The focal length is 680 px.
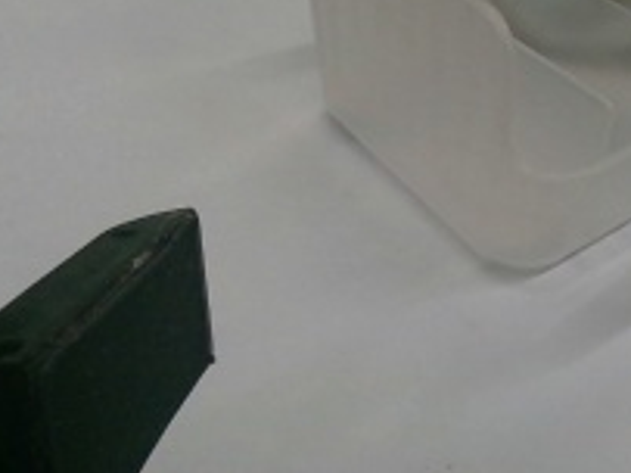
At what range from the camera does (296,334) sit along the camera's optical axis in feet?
0.700

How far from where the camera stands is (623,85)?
24.2 cm

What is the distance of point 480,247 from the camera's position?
0.743ft

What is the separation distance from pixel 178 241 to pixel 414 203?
16.9cm

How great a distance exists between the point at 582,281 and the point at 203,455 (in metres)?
0.131

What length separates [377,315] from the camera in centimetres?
21.7

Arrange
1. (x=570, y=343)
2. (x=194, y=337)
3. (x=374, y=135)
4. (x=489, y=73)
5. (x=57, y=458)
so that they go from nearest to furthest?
(x=57, y=458)
(x=194, y=337)
(x=489, y=73)
(x=570, y=343)
(x=374, y=135)

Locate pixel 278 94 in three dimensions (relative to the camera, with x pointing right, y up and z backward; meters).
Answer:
(-0.016, 0.063, -0.307)

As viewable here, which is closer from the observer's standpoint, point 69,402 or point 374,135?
point 69,402

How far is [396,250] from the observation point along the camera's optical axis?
236mm

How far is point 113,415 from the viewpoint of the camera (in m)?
0.081

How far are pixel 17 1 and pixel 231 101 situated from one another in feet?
0.478

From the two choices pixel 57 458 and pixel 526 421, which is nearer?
pixel 57 458

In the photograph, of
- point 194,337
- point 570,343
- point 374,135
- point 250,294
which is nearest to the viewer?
point 194,337

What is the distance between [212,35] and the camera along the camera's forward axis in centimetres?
34.5

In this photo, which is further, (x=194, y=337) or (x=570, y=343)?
(x=570, y=343)

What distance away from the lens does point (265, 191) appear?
0.855 ft

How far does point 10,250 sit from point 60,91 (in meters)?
0.096

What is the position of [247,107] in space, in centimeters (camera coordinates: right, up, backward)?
(-2.8, 5.6, -30.1)

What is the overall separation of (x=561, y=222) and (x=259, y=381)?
103mm

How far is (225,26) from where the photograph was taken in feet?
1.156

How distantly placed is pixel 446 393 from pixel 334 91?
135 millimetres

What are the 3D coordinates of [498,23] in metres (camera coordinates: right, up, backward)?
(0.046, 0.054, -0.164)
